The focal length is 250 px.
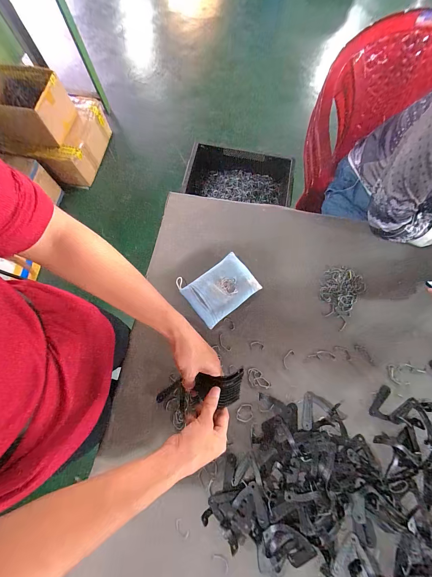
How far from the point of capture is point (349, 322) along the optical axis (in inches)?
23.59

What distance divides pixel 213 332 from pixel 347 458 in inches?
14.74

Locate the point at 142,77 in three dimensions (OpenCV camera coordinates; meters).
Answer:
(-0.540, -1.558, 1.818)

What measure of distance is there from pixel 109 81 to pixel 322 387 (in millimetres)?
2378

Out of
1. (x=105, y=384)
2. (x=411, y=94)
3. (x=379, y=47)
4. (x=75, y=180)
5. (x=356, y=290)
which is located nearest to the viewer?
(x=105, y=384)

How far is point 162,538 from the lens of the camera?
0.49 metres

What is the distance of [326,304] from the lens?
0.61 metres

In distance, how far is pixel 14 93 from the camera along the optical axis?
3.859 ft

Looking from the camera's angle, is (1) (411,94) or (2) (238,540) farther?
(1) (411,94)

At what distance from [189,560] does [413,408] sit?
1.816 feet

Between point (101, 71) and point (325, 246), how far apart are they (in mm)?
2206

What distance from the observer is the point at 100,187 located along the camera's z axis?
152.6 cm

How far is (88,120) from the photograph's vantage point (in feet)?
4.61

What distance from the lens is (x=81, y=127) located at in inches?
52.17

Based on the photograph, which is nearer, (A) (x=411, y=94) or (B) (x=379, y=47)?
(B) (x=379, y=47)

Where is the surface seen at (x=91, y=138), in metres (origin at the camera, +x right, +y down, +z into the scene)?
(-0.708, -0.855, 1.405)

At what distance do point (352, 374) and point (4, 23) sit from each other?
6.758 ft

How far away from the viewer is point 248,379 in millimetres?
564

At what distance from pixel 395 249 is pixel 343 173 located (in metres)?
0.32

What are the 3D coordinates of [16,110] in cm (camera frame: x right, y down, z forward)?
(-93.8, -83.5, 115.9)

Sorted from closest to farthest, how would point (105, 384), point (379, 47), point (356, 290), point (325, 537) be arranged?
point (105, 384), point (325, 537), point (356, 290), point (379, 47)

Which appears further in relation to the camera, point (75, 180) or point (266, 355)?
point (75, 180)

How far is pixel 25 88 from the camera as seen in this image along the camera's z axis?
1183 millimetres
